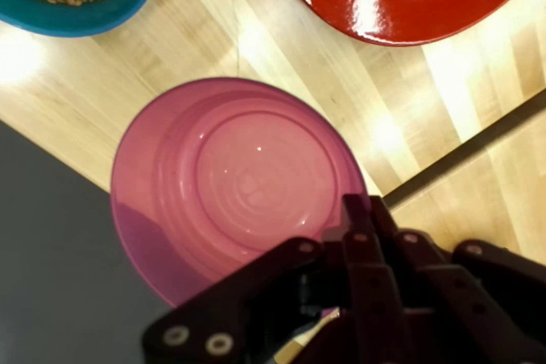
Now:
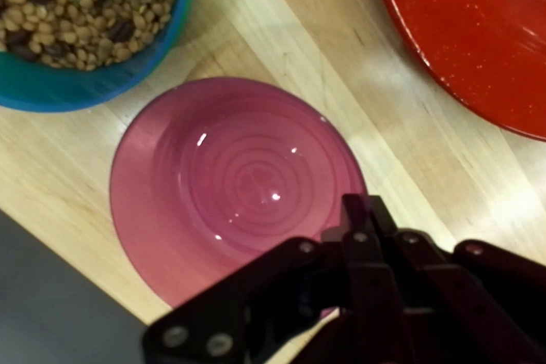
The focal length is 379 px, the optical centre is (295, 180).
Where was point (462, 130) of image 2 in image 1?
[326, 40]
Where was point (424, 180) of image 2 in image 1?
[304, 75]
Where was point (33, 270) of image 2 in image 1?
[12, 156]
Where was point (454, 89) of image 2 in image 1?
[317, 11]
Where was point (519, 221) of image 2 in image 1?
[364, 102]
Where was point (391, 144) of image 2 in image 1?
[282, 49]
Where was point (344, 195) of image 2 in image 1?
on the gripper
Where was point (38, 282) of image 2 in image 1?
[17, 165]
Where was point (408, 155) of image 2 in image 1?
[293, 57]
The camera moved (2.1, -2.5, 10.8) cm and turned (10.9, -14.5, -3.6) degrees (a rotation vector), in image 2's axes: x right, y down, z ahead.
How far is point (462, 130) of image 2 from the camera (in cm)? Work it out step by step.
Same point in image 1: (326, 40)
Lens distortion: small
Corrected for the turn = (326, 40) rotated by (-10.9, 14.5, 3.6) degrees = (430, 118)
Shift in x = 430 − 462 = -32 px
Pixels from centre = 430 − 295 = 135 px
Depth = (focal length × move right − pixels from centre × move ahead) ÷ shift = (379 × 2.1 − 135 × 10.8) ÷ (-32) = (795.9 − 1458) ÷ (-32) = -662.1 ÷ (-32) = 20.7 cm
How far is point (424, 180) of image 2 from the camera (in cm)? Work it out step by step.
Same point in image 1: (304, 75)
Lens distortion: small
Corrected for the turn = (304, 75) rotated by (-10.9, 14.5, 3.6) degrees = (405, 151)
Shift in y = 151 − 180 = -29 px
Pixels from centre = 151 − 180 = -29 px
Depth = (focal length × move down − pixels from centre × move ahead) ÷ shift = (379 × (-2.5) − (-29) × 10.8) ÷ (-29) = (-947.5 − (-313.2)) ÷ (-29) = -634.3 ÷ (-29) = 21.9 cm
